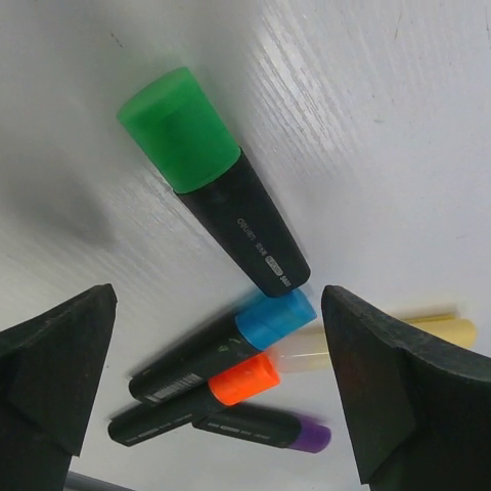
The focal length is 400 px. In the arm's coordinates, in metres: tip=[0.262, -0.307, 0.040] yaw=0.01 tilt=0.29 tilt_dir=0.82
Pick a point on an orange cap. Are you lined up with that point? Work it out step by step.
Orange cap: pixel (254, 375)
Where the gripper would land: (206, 251)
Gap right in the image ≈ 0.020 m
Gap up in the image ≈ -0.081 m
Image right, in the arm's axes = (cos(yaw), sin(yaw)) = (cos(0.01), sin(0.01)) = (1.000, 0.010)
Image up, in the arm's axes = (-sin(yaw), cos(yaw)) = (-0.010, 1.000)
Move = gap right × image right + gap up × image up = 0.020 × (1.000, 0.010) + (-0.081) × (-0.010, 1.000) = (0.021, -0.081) m
Target = tip + move = (0.262, -0.307) + (0.021, -0.081) = (0.283, -0.388) m
Length of the move = √(0.021² + (-0.081)²) = 0.084 m
Lined up (within 0.02 m)? 0.084 ≥ 0.02, so no
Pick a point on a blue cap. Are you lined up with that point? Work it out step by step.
Blue cap: pixel (267, 319)
Where the gripper would land: (206, 251)
Gap right in the image ≈ 0.026 m
Gap up in the image ≈ -0.036 m
Image right, in the arm's axes = (cos(yaw), sin(yaw)) = (cos(0.01), sin(0.01)) = (1.000, 0.010)
Image up, in the arm's axes = (-sin(yaw), cos(yaw)) = (-0.010, 1.000)
Move = gap right × image right + gap up × image up = 0.026 × (1.000, 0.010) + (-0.036) × (-0.010, 1.000) = (0.026, -0.036) m
Target = tip + move = (0.262, -0.307) + (0.026, -0.036) = (0.288, -0.343) m
Length of the move = √(0.026² + (-0.036)²) = 0.044 m
Lined up (within 0.02 m)? 0.044 ≥ 0.02, so no
